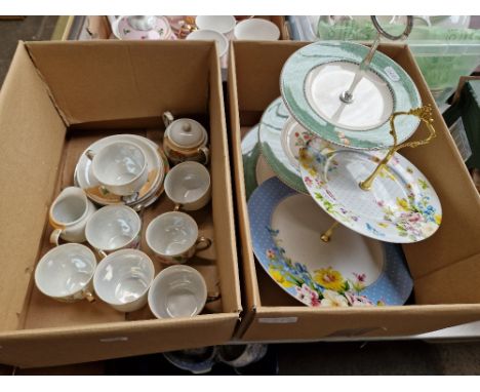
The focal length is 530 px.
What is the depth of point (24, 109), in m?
0.78
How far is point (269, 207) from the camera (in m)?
0.83
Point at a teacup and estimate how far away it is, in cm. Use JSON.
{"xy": [174, 237], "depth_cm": 84.8}
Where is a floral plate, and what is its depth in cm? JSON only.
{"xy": [318, 258], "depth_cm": 80.6}
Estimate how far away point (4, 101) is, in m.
0.73
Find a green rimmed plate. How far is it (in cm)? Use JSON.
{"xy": [368, 103], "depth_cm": 70.0}
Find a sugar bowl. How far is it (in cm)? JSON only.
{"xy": [185, 140], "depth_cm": 87.0}
